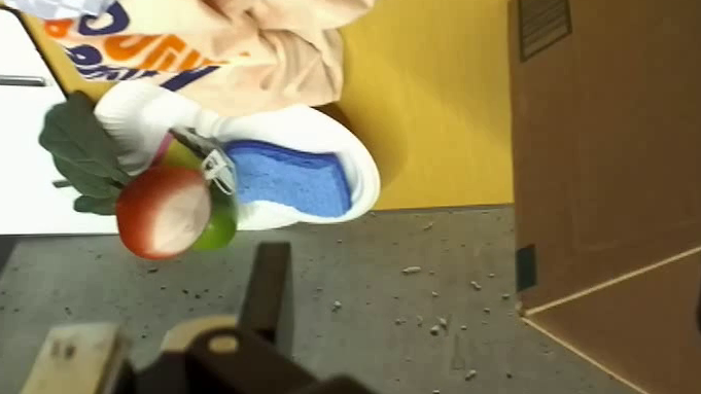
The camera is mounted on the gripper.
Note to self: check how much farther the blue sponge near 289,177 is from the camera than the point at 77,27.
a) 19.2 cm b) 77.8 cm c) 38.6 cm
a)
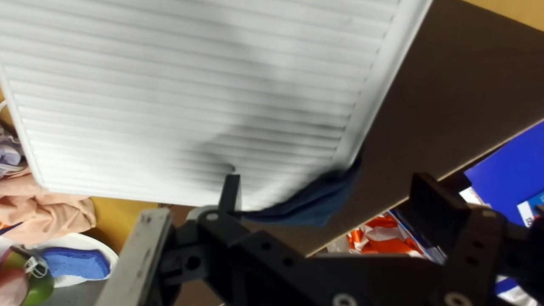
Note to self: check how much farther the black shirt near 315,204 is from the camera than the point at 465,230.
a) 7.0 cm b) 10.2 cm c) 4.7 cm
a)
